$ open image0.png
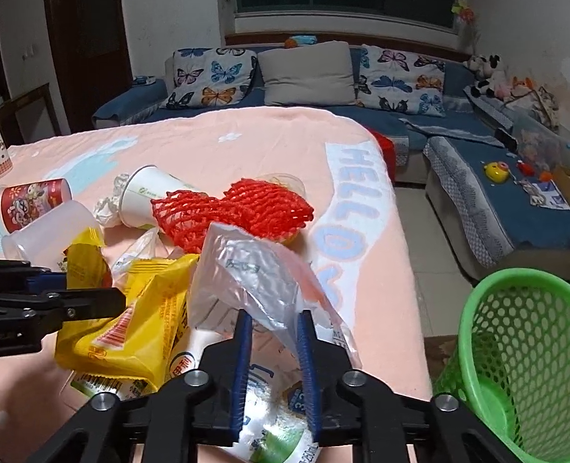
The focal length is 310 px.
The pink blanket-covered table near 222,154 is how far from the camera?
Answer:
48.0 centimeters
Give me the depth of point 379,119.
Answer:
158.7 centimeters
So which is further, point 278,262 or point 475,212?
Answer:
Point 475,212
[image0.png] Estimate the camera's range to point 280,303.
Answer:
13.3 centimeters
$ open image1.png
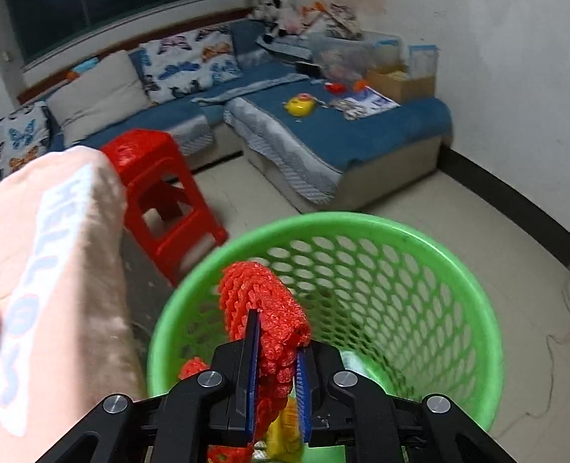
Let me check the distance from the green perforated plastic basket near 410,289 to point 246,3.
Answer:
289.6 centimeters
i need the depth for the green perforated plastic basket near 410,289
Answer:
28.8 centimeters
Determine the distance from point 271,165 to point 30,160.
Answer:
145.9 centimeters
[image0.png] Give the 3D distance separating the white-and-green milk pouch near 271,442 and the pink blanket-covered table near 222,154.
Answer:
43.2 centimeters
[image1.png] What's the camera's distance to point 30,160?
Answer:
131.6 centimeters
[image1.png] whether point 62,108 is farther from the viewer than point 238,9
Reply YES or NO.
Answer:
NO
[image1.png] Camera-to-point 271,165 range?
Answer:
127.2 centimeters
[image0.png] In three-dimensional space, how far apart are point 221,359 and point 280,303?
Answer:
4.9 centimeters
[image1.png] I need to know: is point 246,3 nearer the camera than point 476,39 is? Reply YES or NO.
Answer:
NO
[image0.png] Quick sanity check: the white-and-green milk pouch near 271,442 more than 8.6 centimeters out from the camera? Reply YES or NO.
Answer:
YES
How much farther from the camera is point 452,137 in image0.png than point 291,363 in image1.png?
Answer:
129.6 centimeters
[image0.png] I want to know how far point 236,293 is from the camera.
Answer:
14.0 centimeters
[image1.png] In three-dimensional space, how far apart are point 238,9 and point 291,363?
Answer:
294.0 centimeters
